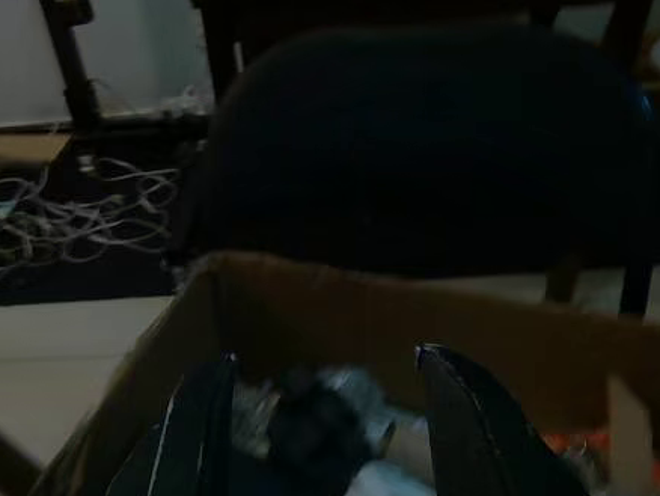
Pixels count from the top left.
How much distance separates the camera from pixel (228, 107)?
Roughly 58.4 centimetres.
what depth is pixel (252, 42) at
Roughly 90.9 centimetres.
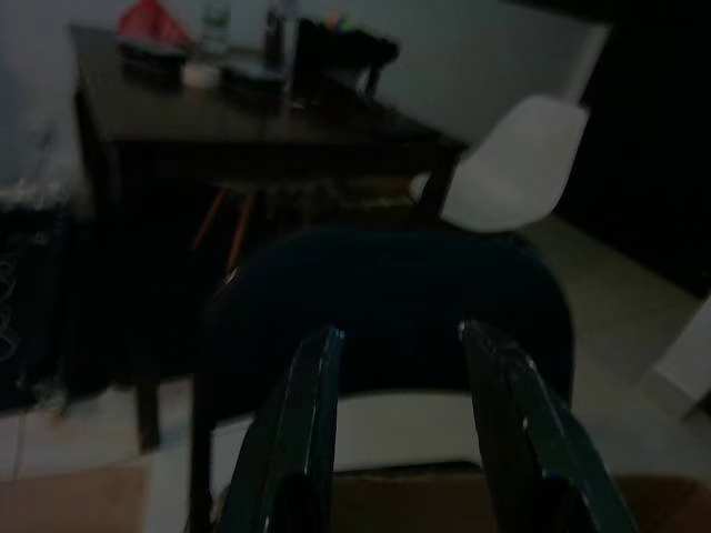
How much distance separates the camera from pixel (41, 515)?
Roughly 81.8 centimetres.
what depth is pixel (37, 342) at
Roughly 94.4 centimetres.
